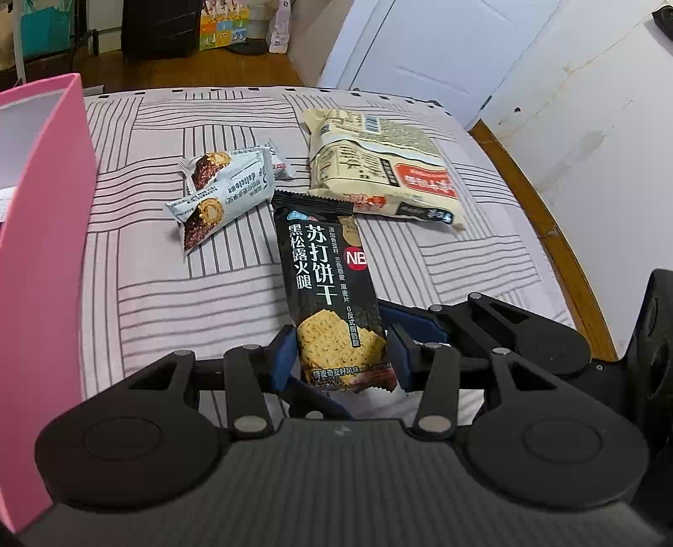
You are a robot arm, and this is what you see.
Could you estimate how far the surface at (227, 39) is from the camera? 1.207 m
Find a striped bedspread. Give the pixel, then the depth in metres. (189, 303), 0.204 m
Depth estimate for the cream noodle bag, please. 0.282 m
Checking: how far is the surface at (517, 188) from my camera right now? 1.444 m
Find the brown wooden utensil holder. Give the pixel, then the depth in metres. I'd need a view that shows the brown wooden utensil holder, and this one doesn't.
Where in the image can you see the black cracker pack? (330, 290)
